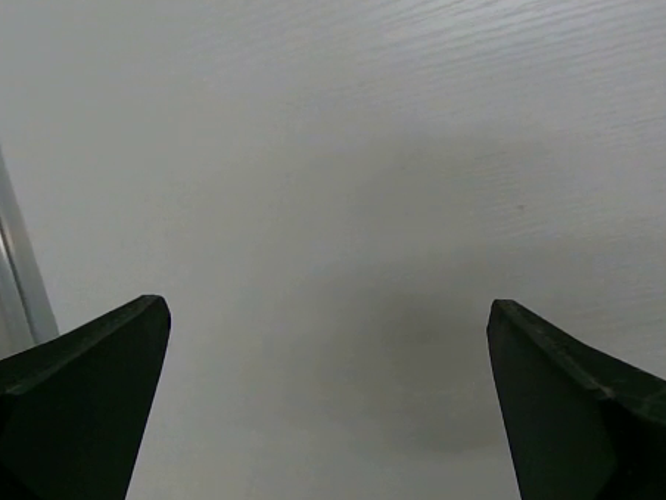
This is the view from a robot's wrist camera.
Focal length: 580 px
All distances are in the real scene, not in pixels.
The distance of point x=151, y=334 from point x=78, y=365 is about 3.7 cm.
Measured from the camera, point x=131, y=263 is 35.7 cm away.
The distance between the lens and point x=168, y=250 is 34.8 cm.
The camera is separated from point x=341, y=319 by 32.6 cm.
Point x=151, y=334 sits 14.2 cm from the camera.
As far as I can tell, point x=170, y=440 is 38.1 cm from the camera.
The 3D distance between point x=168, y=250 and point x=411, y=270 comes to 14.6 cm.
